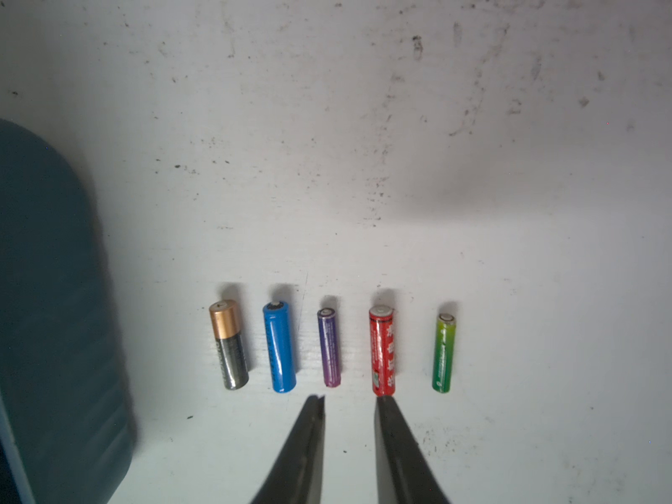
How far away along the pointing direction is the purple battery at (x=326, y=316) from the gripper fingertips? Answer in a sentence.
The axial distance from the jaws to the purple battery at (x=326, y=316) is 2.4 in.

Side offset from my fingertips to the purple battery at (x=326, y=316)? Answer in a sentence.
The off-center distance of the purple battery at (x=326, y=316) from the gripper centerline is 0.4 in to the left.

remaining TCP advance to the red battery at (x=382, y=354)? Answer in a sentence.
Moving straight along its axis, the tool tip reaches the level of the red battery at (x=382, y=354) after 2.0 in.

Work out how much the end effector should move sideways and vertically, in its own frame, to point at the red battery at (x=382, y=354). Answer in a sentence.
In the tool frame, pointing the fingers straight at the red battery at (x=382, y=354) calls for a shift of 0.8 in to the right and 1.1 in down.

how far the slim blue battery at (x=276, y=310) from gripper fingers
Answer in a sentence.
From the fingertips, the distance to the slim blue battery at (x=276, y=310) comes to 2.8 in.

